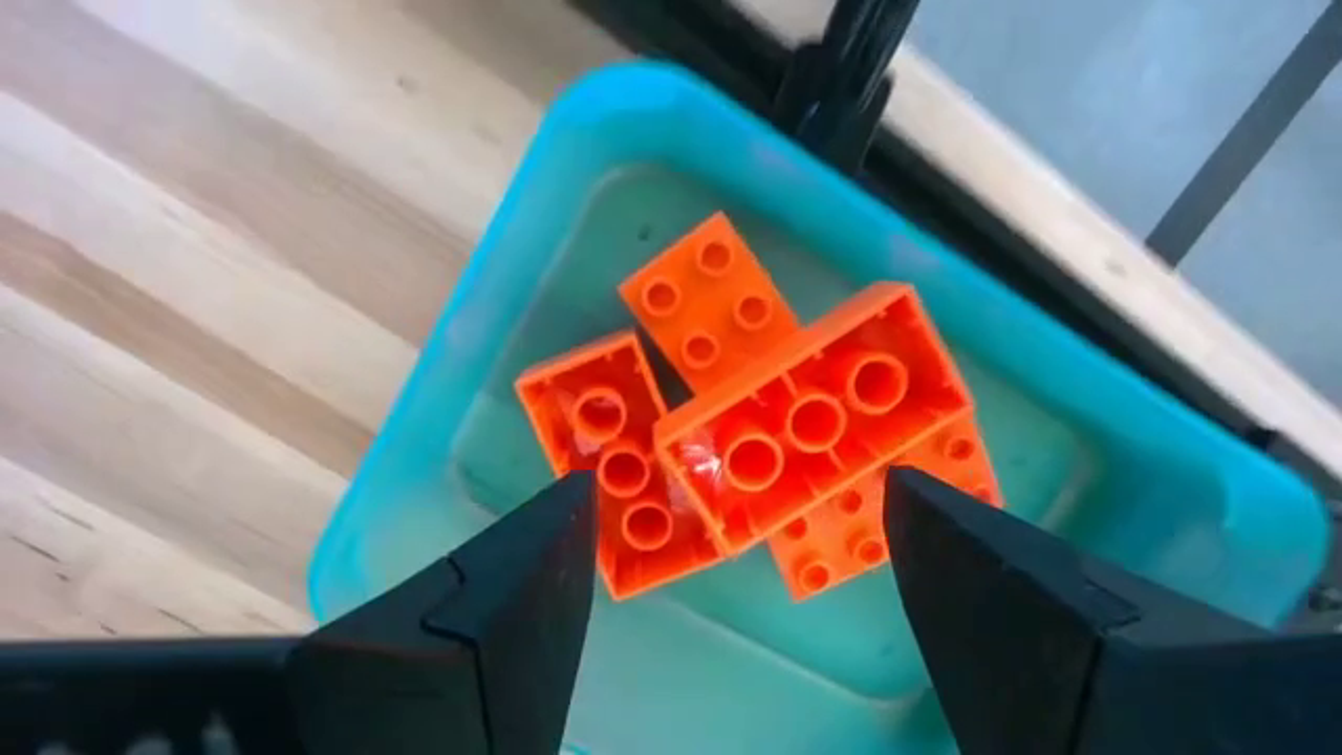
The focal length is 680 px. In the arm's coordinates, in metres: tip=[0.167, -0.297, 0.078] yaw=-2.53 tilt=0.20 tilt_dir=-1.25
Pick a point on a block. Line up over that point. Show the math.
Block: at (804, 422)
Going straight down, the gripper lands at: (720, 428)
Gap right in the picture ≈ 0.019 m
Gap up in the picture ≈ 0.001 m
Picture right, in the arm's axes = (cos(yaw), sin(yaw)) = (cos(-2.53), sin(-2.53)) = (-0.819, -0.574)
Picture up, in the arm's axes = (-sin(yaw), cos(yaw)) = (0.574, -0.819)
Move = gap right × picture right + gap up × picture up = 0.019 × (-0.819, -0.574) + 0.001 × (0.574, -0.819) = (-0.015, -0.012) m
New position = tip + move = (0.167, -0.297) + (-0.015, -0.012) = (0.152, -0.309) m
Distance to move = √((-0.015)² + (-0.012)²) = 0.019 m
Lined up to begin with (within 0.02 m)? 0.019 < 0.02, so yes
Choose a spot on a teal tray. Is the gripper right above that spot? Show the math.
Teal tray: at (728, 670)
Going straight down, the gripper lands at: (720, 428)
Gap right in the picture ≈ 0.010 m
Gap up in the picture ≈ -0.091 m
Picture right, in the arm's axes = (cos(yaw), sin(yaw)) = (cos(-2.53), sin(-2.53)) = (-0.819, -0.574)
Picture up, in the arm's axes = (-sin(yaw), cos(yaw)) = (0.574, -0.819)
Move = gap right × picture right + gap up × picture up = 0.010 × (-0.819, -0.574) + (-0.091) × (0.574, -0.819) = (-0.060, 0.069) m
New position = tip + move = (0.167, -0.297) + (-0.060, 0.069) = (0.107, -0.228) m
Distance to move = √((-0.060)² + 0.069²) = 0.091 m
Lined up (within 0.02 m)? 0.091 ≥ 0.02, so no
